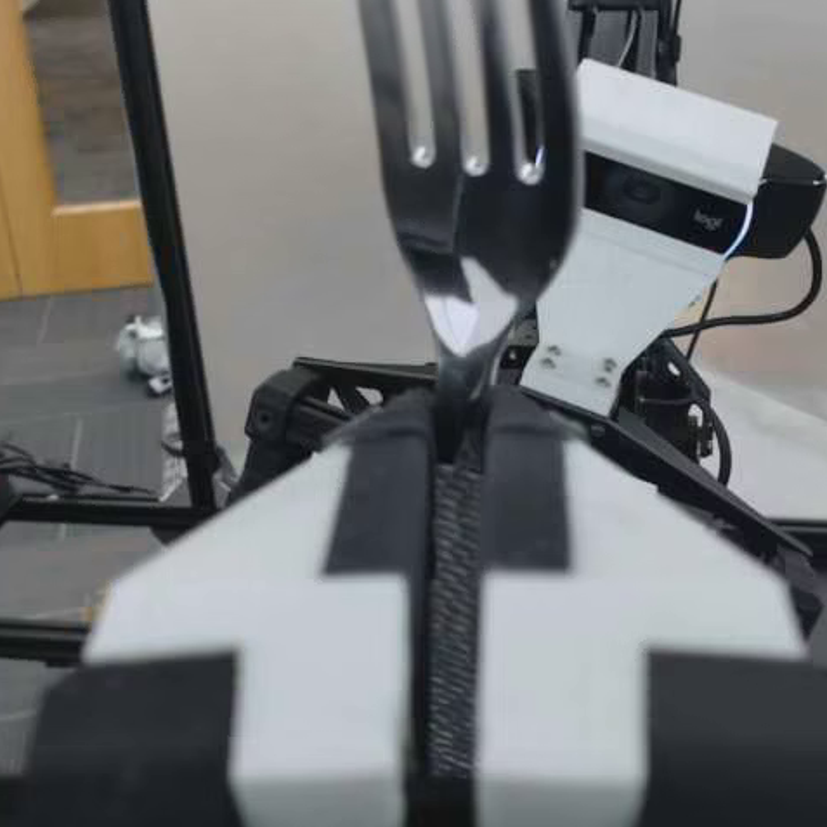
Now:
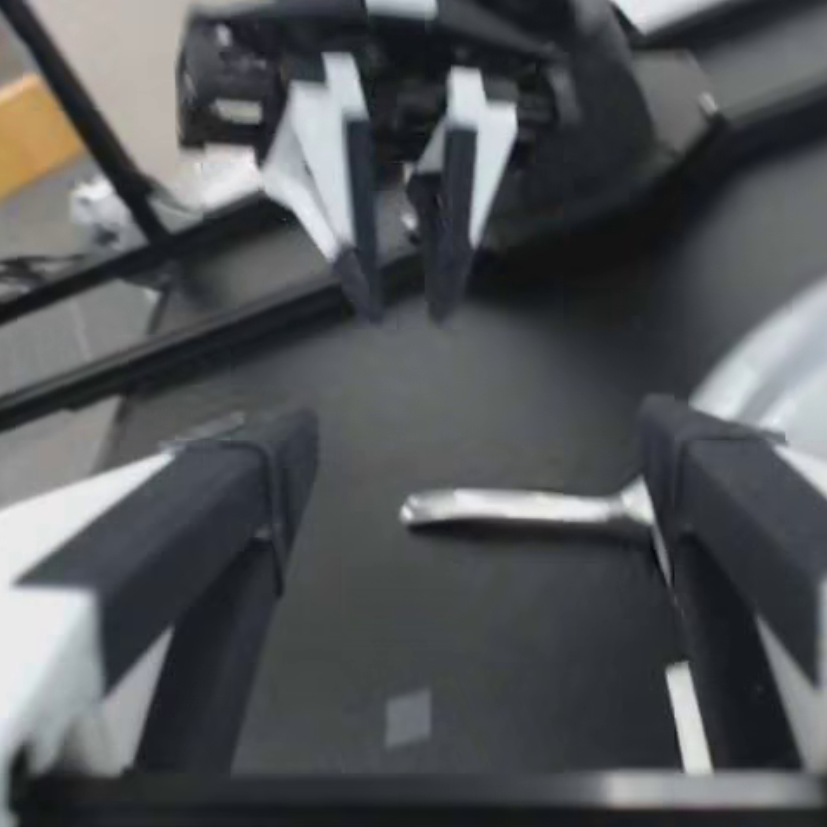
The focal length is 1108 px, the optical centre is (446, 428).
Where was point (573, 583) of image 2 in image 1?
out of view
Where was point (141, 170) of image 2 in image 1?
[215, 441]
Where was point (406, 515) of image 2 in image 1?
out of view
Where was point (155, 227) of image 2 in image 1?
[205, 499]
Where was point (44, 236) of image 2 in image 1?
[82, 348]
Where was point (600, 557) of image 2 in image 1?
out of view
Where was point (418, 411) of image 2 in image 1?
out of view
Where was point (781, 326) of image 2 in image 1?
out of view
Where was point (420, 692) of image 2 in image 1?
out of view
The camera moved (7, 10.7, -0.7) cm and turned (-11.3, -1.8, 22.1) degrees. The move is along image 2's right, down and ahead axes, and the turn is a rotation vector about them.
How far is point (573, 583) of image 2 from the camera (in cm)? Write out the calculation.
In image 1: out of view, so can't triangulate
Depth by eye: about 44.8 cm
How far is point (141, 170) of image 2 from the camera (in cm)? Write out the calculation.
In image 1: (215, 441)
Lens distortion: small
Corrected for the turn = (215, 441) rotated by (11.3, 1.8, -22.1) degrees = (228, 307)
Shift in y = 307 - 170 = 137 px
Pixels from centre = 307 - 428 = -121 px
Depth = (focal length * move down - pixels from centre * move ahead) / shift = (1108 * 10.7 - (-121) * (-0.7)) / 137 = (11855.6 - 84.7) / 137 = 11770.9 / 137 = 85.9 cm
